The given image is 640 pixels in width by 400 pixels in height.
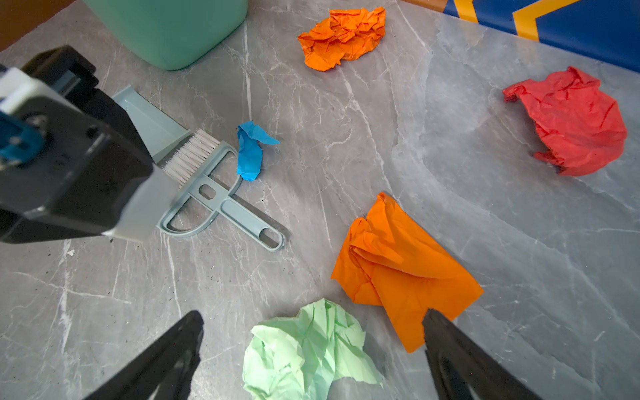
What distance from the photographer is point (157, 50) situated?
0.943 feet

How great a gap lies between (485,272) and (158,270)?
299 mm

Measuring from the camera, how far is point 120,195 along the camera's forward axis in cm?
8.0

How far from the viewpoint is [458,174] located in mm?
230

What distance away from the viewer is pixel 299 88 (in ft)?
0.952

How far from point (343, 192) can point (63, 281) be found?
0.944ft

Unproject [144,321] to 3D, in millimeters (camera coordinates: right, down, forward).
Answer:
(-150, 108, 201)

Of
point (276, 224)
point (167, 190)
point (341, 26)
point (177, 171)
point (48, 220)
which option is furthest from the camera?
point (341, 26)

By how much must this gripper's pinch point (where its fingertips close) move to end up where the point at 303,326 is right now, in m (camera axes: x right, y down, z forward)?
(-0.006, 0.048, 0.082)

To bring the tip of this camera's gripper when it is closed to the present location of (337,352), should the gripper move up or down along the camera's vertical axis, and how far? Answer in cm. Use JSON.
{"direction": "down", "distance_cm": 6.3}

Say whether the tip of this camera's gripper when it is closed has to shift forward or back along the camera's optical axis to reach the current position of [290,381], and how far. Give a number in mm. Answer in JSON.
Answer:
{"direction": "forward", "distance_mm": 61}

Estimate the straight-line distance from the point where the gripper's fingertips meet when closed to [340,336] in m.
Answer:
0.096

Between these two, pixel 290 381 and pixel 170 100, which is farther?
pixel 170 100

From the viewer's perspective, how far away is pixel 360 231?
201mm

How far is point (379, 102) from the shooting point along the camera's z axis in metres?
0.272

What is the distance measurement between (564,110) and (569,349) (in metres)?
0.203

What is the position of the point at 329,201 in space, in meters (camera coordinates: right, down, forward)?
(0.017, 0.008, 0.230)

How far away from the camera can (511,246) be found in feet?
0.657

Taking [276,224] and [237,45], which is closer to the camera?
[276,224]

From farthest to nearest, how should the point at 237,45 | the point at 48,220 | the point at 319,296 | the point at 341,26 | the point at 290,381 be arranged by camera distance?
the point at 237,45, the point at 341,26, the point at 319,296, the point at 290,381, the point at 48,220

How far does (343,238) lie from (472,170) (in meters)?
0.148

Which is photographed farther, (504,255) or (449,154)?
(449,154)

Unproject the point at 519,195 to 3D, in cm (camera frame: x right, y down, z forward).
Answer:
(20.0, 0.3, 21.7)

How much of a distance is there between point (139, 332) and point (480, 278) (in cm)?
30.0

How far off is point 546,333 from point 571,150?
5.67 inches

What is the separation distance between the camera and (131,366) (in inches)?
2.59

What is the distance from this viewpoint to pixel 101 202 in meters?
0.074
